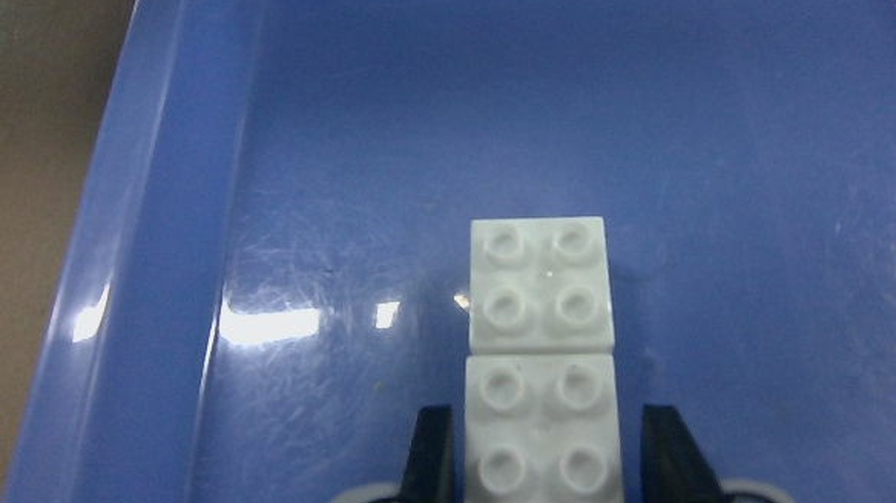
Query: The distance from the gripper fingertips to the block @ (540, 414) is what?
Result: 0.7 inches
